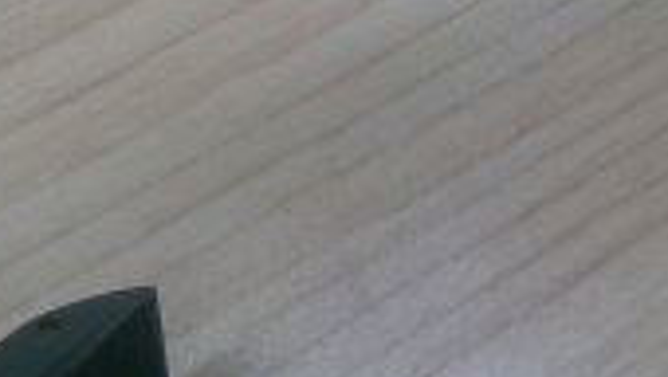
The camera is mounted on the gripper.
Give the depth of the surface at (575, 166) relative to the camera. I'd say 13.0cm.
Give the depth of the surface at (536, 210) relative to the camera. I'd say 12.7cm.
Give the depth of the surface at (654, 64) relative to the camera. I'd say 13.7cm.
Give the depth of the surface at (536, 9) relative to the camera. I'd say 14.6cm.
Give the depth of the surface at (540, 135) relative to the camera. I'd say 13.4cm.
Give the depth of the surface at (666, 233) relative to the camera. I'd say 12.2cm.
